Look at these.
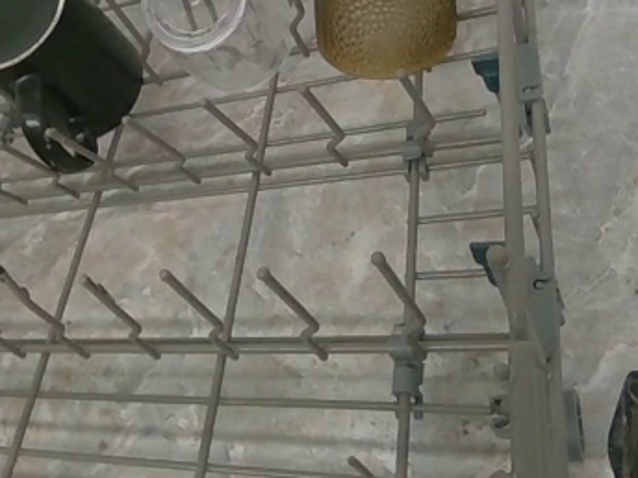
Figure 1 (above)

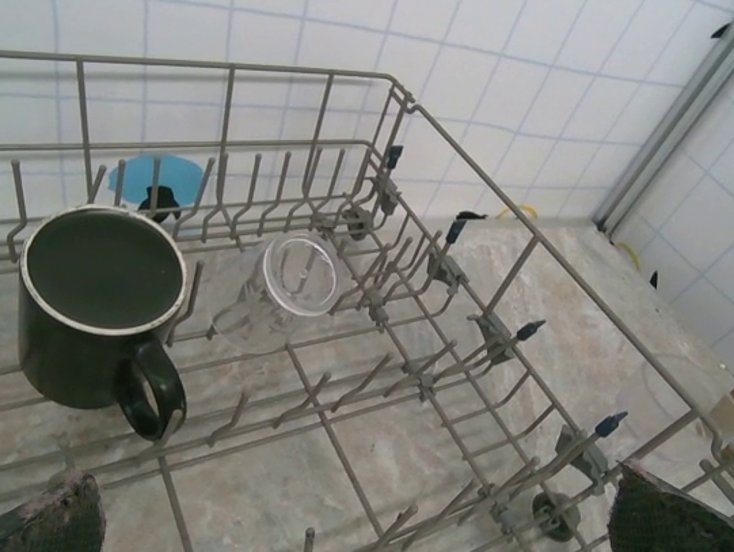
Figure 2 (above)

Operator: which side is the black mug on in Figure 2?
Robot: left
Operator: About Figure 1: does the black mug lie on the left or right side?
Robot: left
